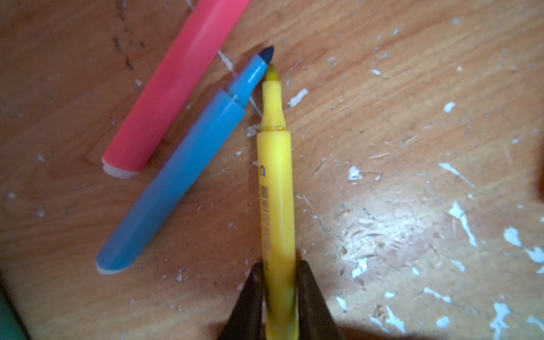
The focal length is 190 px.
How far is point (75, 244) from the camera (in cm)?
10.3
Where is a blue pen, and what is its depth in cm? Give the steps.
Location: (221, 116)
Endpoints: (103, 273), (273, 47)
Size in pixels = √((273 − 103)² + (273 − 47)²) = 283 px
Real size ≈ 12.3 cm
Distance = focal length × real size ÷ size in pixels = 190 × 12.3 ÷ 283 = 8.3 cm
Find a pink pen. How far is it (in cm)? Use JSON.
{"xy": [208, 26], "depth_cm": 7.9}
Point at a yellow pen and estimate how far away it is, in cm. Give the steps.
Location: (274, 136)
Endpoints: (260, 203), (293, 201)
Size in pixels = √((293 − 260)² + (203 − 201)²) = 33 px
Real size ≈ 1.5 cm
Distance = focal length × real size ÷ size in pixels = 190 × 1.5 ÷ 33 = 8.6 cm
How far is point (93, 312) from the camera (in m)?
0.107
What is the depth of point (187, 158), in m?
0.083
